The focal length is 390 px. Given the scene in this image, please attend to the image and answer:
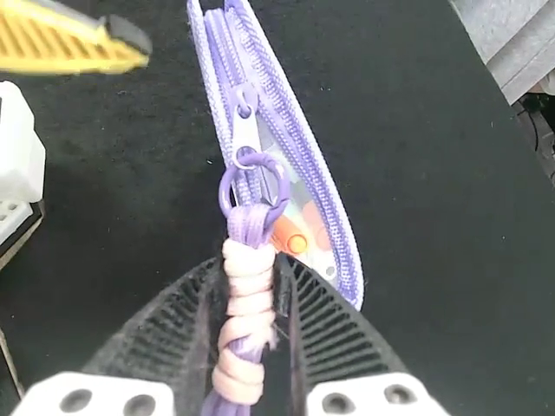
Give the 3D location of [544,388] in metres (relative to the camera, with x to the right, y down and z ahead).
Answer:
(0.261, 0.177, 0.374)

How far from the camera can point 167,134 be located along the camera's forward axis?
31.6cm

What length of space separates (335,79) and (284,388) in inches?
10.74

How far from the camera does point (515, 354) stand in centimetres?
37.1

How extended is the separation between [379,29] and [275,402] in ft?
1.172

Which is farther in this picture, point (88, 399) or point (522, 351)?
point (522, 351)

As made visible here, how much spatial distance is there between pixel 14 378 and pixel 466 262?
0.376 m

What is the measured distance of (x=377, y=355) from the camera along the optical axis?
0.290ft

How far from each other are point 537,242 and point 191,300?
0.418 metres

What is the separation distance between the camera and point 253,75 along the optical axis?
0.511 ft

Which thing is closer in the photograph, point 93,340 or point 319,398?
point 319,398

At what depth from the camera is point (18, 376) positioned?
10.08 inches

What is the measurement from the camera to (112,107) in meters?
0.307

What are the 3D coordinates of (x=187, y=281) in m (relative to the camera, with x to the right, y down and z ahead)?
(-0.025, 0.023, 0.117)

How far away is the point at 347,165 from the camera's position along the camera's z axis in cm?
35.7

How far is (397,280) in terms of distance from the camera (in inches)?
13.80

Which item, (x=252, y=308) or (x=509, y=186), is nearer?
(x=252, y=308)

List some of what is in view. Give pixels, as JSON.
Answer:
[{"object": "pouch", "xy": [303, 199]}]
